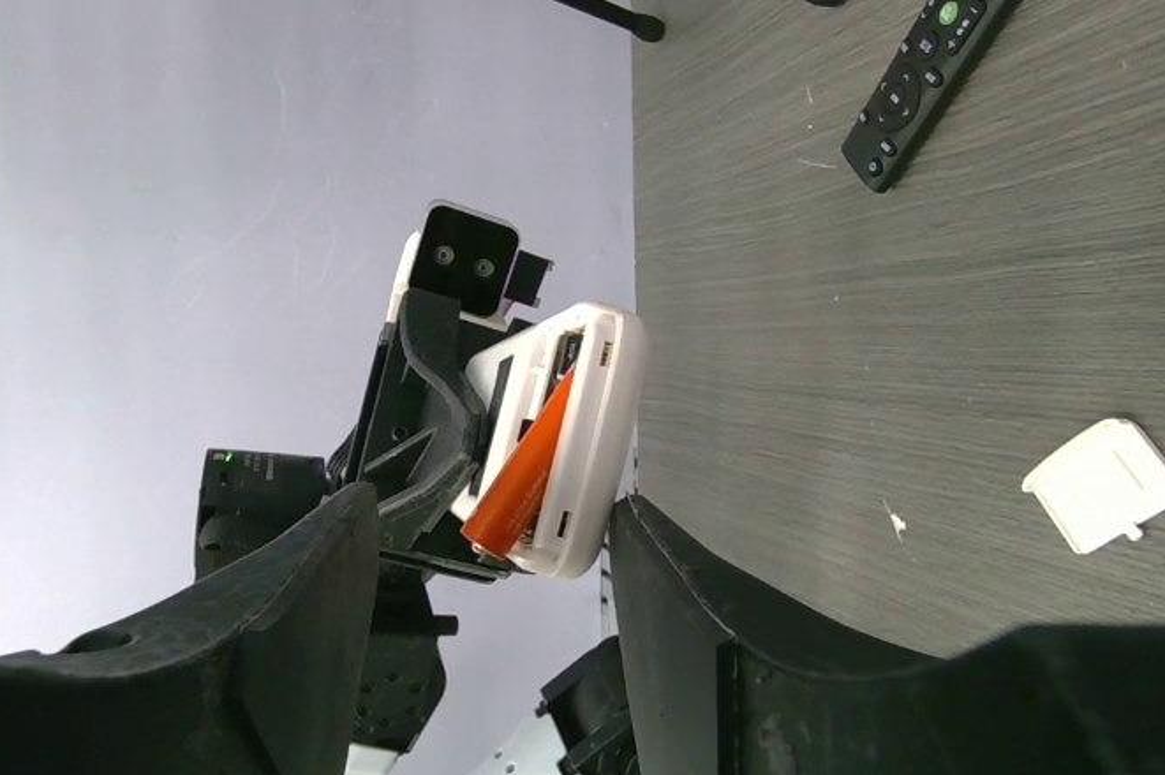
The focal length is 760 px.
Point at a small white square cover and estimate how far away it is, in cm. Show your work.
Pixel: (1107, 481)
Endpoints: (1056, 526), (1157, 446)
Apparent size = √((1157 - 1056)² + (526 - 446)²) = 129 px
Actual size ≈ 4.8 cm
Depth = focal length · actual size / apparent size = 760 · 4.8 / 129 = 28.3 cm
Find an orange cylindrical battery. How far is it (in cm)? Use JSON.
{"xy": [526, 472], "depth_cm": 14.6}
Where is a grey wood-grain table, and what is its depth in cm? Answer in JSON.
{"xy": [903, 316], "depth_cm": 37.9}
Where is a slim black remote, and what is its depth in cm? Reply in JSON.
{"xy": [931, 87], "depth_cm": 33.7}
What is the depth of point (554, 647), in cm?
80.3
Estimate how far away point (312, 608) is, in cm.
9.4
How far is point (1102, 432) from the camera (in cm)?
28.1
